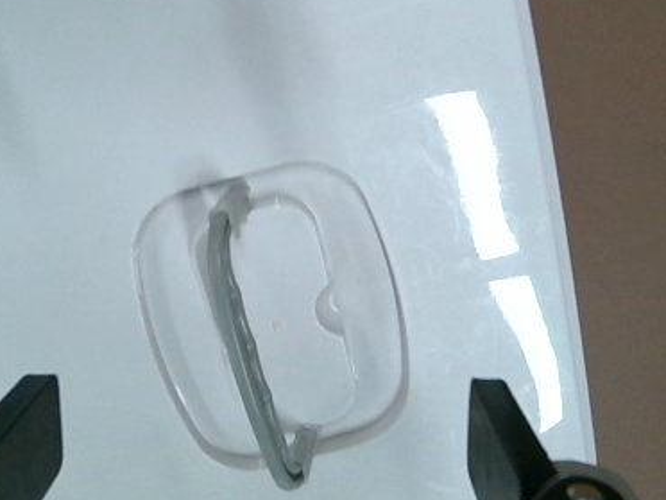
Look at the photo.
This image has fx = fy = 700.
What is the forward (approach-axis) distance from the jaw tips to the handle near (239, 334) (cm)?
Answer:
Roughly 9.8 cm
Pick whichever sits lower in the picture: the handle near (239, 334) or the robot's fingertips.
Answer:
The robot's fingertips
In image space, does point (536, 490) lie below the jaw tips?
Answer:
Yes
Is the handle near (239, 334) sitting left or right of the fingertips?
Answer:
Left
